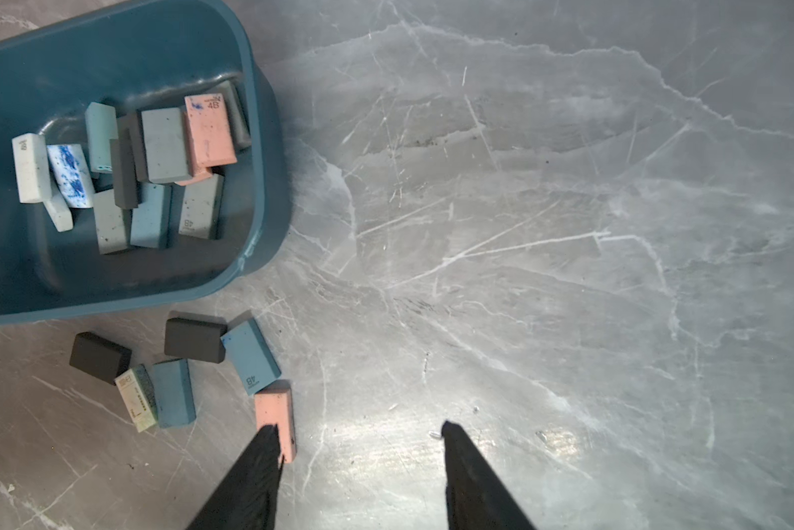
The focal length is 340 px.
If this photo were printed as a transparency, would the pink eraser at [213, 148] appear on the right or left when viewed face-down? right
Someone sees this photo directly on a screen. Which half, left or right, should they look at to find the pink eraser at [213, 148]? left
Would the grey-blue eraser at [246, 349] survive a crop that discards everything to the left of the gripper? no
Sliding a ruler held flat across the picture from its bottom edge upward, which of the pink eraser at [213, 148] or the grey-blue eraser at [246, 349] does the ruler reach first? the grey-blue eraser
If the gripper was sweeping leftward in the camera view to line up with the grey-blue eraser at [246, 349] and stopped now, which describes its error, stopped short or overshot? stopped short
